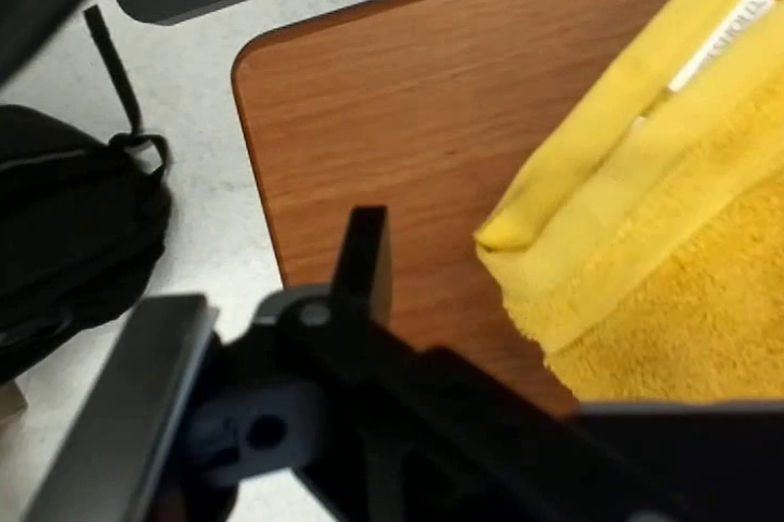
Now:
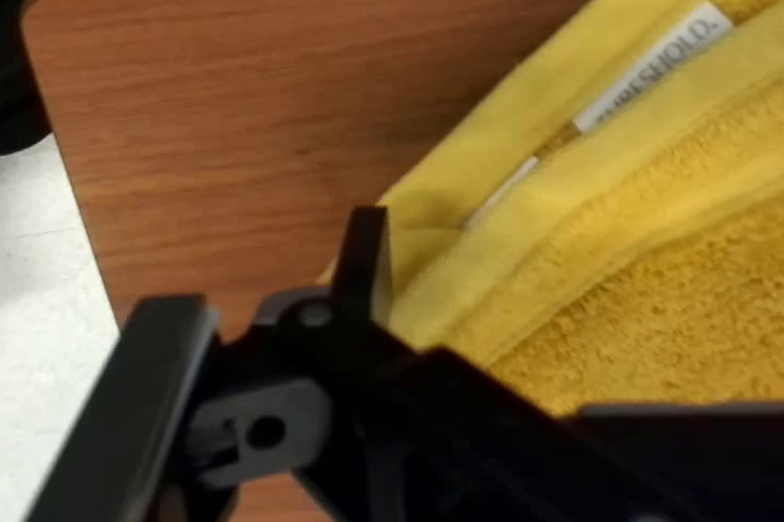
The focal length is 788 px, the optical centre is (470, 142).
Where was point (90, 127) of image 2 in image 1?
[285, 149]
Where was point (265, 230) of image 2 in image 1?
[422, 222]
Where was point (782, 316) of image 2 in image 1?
out of view
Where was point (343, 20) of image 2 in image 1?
[481, 44]
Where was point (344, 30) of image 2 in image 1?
[482, 52]
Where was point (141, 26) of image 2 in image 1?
[327, 66]
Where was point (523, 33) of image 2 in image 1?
[618, 38]
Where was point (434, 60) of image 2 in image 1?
[552, 67]
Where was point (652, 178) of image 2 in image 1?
[732, 123]
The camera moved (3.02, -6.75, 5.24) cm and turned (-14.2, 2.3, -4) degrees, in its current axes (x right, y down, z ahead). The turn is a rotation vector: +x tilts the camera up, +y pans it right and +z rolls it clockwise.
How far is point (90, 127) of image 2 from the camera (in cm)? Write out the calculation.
Same point in image 1: (285, 149)
Lens distortion: small
Without the rotation = (285, 149) rotated by (14.2, -2.3, 4) degrees = (252, -66)
Disparity in y = -66 - 127 = -193 px
Pixels from centre = -66 - 142 = -208 px
Depth = (focal length × move down - pixels from centre × move ahead) / disparity = (788 × (-6.75) - (-208) × 5.24) / (-193) = (-5319 - (-1089.92)) / (-193) = -4229.08 / (-193) = 21.9 cm
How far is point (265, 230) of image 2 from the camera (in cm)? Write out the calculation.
Same point in image 1: (422, 222)
Lens distortion: small
Without the rotation = (422, 222) rotated by (14.2, -2.3, 4) degrees = (391, 21)
Disparity in y = 21 - 230 = -209 px
Pixels from centre = 21 - 142 = -121 px
Depth = (focal length × move down - pixels from centre × move ahead) / disparity = (788 × (-6.75) - (-121) × 5.24) / (-209) = (-5319 - (-634.04)) / (-209) = -4684.96 / (-209) = 22.4 cm
